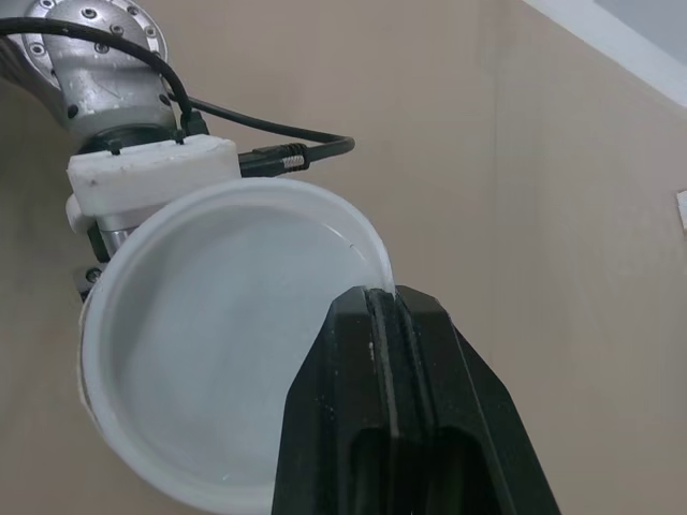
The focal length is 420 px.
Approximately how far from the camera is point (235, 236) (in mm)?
101

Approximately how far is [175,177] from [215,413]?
7.3cm

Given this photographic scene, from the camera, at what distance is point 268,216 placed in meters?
0.10

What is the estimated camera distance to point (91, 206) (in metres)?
0.12

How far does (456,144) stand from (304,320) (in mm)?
319

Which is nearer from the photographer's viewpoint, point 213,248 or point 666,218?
point 213,248

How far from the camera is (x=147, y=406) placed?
0.09 m

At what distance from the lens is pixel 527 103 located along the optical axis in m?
0.45

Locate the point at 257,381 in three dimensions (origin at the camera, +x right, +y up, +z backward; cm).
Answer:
(-2.1, -2.9, -10.1)

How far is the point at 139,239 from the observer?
89mm

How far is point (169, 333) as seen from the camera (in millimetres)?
96

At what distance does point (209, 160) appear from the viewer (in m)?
0.14

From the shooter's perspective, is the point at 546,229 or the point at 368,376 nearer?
the point at 368,376

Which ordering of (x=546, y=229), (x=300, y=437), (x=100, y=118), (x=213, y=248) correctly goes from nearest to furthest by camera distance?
1. (x=300, y=437)
2. (x=213, y=248)
3. (x=100, y=118)
4. (x=546, y=229)

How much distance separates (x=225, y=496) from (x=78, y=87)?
0.18 meters

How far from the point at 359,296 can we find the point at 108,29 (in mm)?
178

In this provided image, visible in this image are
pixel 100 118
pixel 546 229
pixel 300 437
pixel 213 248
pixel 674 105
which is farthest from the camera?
pixel 674 105

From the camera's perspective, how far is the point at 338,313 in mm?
79

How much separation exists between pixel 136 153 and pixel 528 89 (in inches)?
17.81

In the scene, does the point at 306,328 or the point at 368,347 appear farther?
the point at 306,328

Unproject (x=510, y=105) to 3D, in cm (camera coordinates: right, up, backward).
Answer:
(17.3, 16.3, -43.4)

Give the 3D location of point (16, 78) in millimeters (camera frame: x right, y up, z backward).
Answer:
(-162, 90, -202)

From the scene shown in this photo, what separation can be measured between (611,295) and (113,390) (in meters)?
0.44
